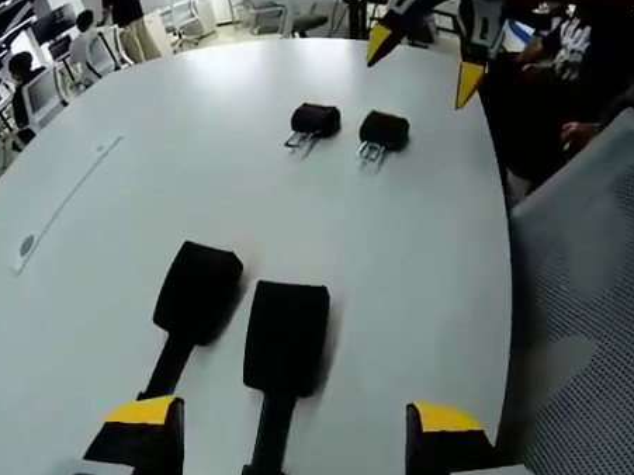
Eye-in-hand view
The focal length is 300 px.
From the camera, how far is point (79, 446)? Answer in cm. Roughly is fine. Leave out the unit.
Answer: 14
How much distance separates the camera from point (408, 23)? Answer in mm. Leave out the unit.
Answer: 228
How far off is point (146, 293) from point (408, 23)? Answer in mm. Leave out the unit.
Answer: 357
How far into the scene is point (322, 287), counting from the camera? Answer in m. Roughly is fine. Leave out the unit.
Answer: 0.19
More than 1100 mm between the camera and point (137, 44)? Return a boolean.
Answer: True
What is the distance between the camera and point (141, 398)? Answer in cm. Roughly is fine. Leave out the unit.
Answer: 17
